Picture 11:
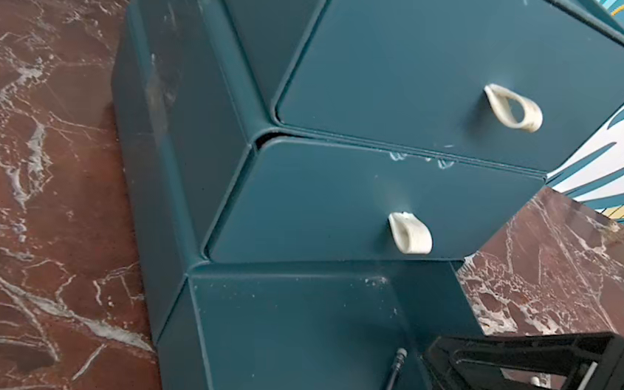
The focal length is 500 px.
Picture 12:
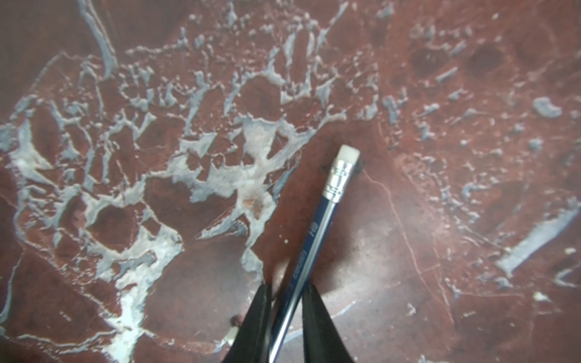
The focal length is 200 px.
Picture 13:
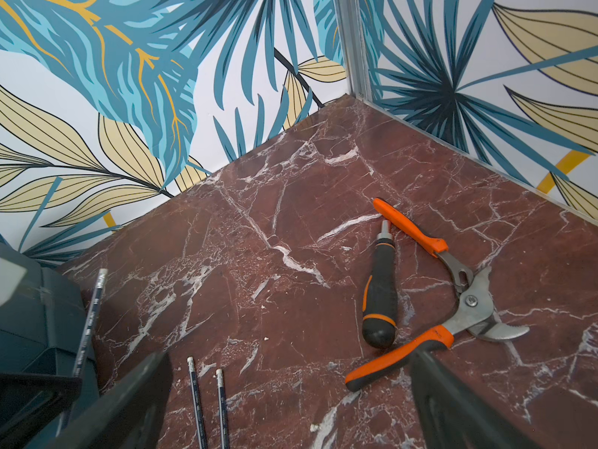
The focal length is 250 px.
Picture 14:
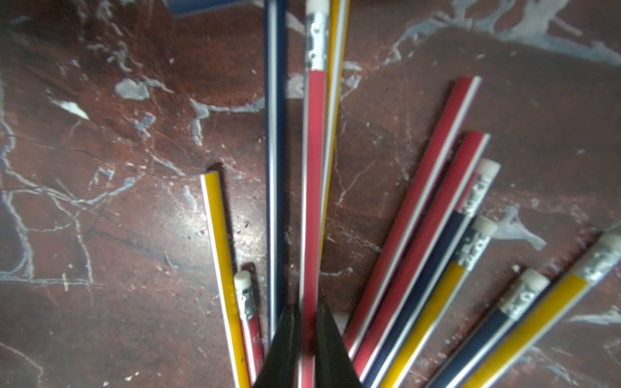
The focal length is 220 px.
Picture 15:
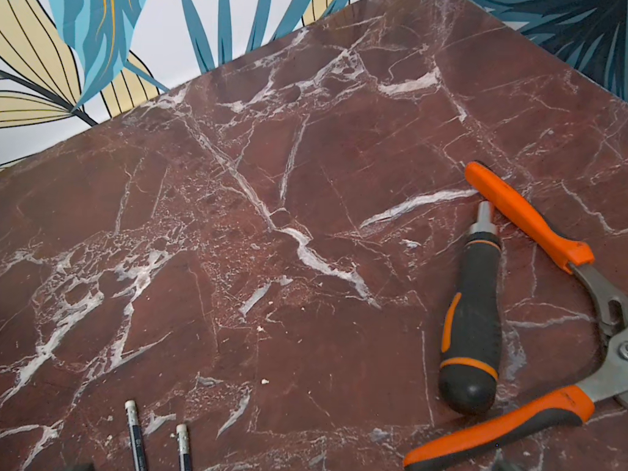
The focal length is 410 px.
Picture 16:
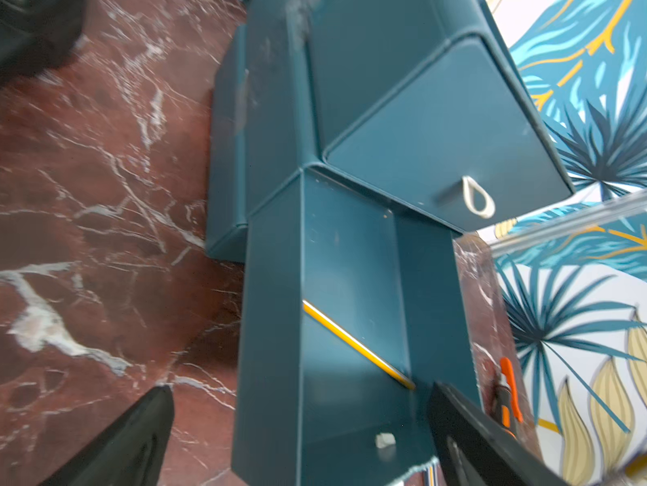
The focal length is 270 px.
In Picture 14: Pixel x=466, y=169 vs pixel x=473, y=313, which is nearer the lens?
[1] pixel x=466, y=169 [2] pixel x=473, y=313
1

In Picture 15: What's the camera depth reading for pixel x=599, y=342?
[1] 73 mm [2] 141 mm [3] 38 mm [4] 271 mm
4

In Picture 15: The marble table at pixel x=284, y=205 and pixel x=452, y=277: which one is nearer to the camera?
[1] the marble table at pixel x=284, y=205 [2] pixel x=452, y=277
2

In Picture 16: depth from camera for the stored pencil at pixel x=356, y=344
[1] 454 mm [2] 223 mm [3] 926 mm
2

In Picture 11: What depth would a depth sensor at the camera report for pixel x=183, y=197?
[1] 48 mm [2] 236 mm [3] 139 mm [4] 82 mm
2

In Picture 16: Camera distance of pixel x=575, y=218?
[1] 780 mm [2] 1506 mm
1

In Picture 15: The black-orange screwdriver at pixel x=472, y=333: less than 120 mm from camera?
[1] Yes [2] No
2

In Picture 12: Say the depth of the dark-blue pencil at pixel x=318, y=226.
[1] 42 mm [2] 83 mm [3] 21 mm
2

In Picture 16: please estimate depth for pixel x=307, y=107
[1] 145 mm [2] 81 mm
1

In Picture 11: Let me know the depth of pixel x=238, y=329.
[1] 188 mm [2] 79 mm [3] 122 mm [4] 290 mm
4

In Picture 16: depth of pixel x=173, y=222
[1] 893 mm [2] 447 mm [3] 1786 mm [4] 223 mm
4

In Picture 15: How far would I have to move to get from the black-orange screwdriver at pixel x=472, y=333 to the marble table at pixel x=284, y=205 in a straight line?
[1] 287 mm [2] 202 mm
2

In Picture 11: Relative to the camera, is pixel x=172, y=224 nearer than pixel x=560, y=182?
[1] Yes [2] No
1

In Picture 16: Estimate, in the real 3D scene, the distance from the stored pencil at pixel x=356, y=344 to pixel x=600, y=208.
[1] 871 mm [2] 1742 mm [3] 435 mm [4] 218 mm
1

